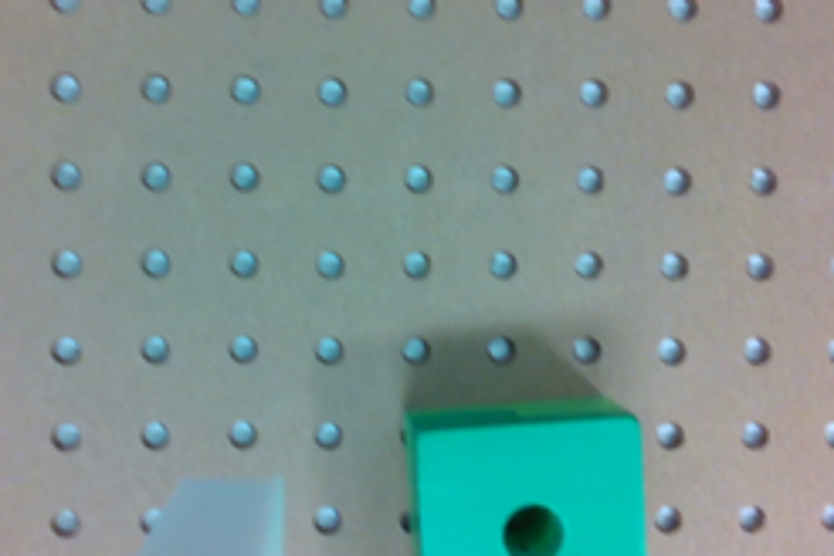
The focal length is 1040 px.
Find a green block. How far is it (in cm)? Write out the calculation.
Position in the image: (530, 489)
Edge pixels: (413, 532), (643, 515)
Size in pixels = √((643 − 413)² + (532 − 515)²) = 231 px
Real size ≈ 5.9 cm
Depth = focal length × real size / size in pixels = 1040 × 5.9 / 231 = 26.6 cm
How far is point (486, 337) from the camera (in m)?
0.30
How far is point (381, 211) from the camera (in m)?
0.29
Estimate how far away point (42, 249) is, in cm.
29.0
